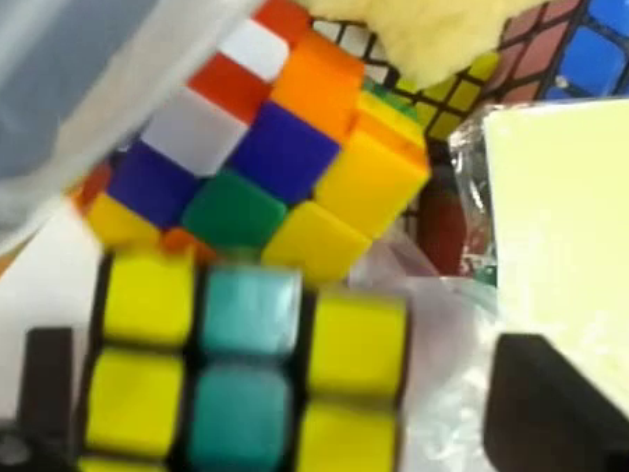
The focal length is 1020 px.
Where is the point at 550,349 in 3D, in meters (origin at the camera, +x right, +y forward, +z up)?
(0.034, 0.162, -0.017)

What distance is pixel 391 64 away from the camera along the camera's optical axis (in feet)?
0.865

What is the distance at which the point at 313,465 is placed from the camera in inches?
8.01

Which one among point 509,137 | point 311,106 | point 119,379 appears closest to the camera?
point 119,379

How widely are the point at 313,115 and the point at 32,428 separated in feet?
0.370

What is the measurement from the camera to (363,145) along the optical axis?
0.719ft

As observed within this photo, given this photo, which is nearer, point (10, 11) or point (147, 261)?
point (10, 11)

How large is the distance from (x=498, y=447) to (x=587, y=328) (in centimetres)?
10.4

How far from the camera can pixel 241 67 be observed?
218mm

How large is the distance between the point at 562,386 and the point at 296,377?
6.8 cm

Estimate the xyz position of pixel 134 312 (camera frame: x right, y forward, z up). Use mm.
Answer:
(-36, 203, -15)

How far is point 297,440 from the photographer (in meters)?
0.206

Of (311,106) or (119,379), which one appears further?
(311,106)

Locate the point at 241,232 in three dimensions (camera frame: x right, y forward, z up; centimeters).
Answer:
(-1.6, 22.7, 0.1)

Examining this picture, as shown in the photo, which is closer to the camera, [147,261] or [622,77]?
[147,261]

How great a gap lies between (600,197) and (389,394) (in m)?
0.091

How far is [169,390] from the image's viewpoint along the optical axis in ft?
0.658

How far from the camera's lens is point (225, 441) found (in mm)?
201

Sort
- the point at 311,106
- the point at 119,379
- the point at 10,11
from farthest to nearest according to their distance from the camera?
the point at 311,106 > the point at 119,379 > the point at 10,11

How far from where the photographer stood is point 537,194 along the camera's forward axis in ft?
0.872

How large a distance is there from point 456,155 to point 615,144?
3.7 centimetres

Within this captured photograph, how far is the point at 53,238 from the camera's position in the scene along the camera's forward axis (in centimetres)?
22.4

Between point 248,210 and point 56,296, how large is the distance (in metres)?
0.046
